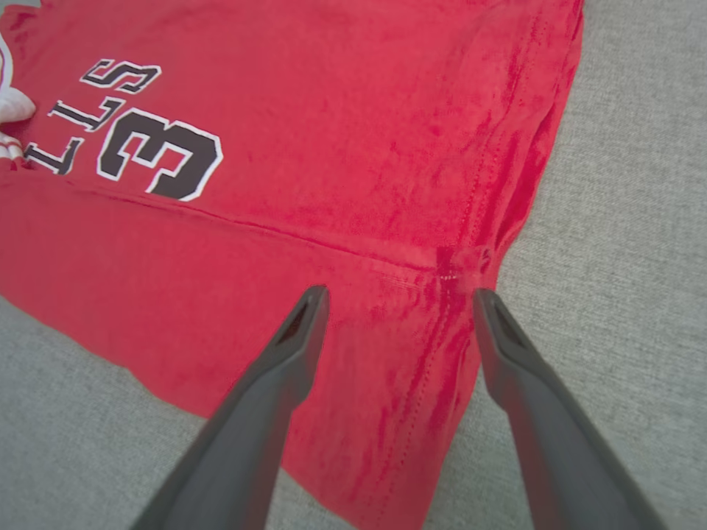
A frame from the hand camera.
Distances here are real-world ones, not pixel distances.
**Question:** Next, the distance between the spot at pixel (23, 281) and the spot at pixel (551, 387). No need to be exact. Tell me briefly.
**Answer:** About 252 mm.

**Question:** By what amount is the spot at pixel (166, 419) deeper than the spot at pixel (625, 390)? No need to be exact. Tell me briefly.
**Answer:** 50 mm.

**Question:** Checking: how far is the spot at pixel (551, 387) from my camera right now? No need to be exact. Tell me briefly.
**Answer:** About 69 mm from the camera.

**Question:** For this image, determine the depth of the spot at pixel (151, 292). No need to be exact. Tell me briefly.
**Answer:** 170 mm.

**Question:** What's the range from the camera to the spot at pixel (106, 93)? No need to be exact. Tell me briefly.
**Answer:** About 241 mm.

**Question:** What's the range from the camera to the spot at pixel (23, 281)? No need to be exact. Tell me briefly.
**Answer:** It's 201 mm away.

